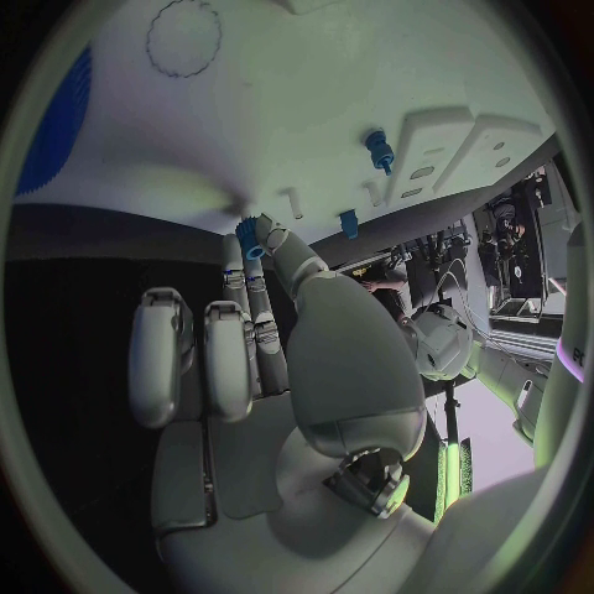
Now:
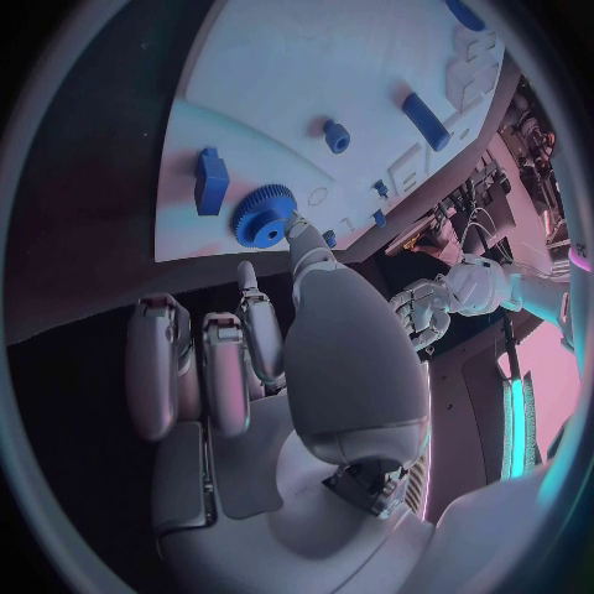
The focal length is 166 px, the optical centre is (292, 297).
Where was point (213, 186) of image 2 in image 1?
moved
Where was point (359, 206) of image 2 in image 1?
[323, 174]
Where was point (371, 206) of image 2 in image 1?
[344, 192]
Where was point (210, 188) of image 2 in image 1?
moved
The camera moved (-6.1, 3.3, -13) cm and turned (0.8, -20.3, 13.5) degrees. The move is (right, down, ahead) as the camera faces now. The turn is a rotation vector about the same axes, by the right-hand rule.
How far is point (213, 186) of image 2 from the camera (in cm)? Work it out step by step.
Same point in image 1: it moved, so can't triangulate
Estimated depth ≈ 6.8 cm
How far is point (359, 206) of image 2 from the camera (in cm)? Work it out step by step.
Same point in image 1: (323, 174)
Lens distortion: too large to triangulate
Estimated depth ≈ 22.8 cm
